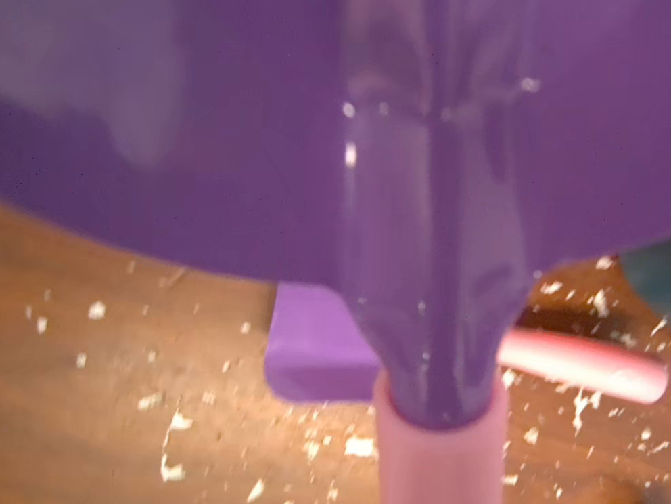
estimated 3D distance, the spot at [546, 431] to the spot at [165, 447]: 8.0 inches
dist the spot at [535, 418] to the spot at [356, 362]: 4.6 inches
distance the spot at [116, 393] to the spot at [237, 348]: 2.0 inches
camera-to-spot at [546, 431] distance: 9.9 inches
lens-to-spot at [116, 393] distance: 8.5 inches
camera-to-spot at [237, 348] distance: 8.6 inches
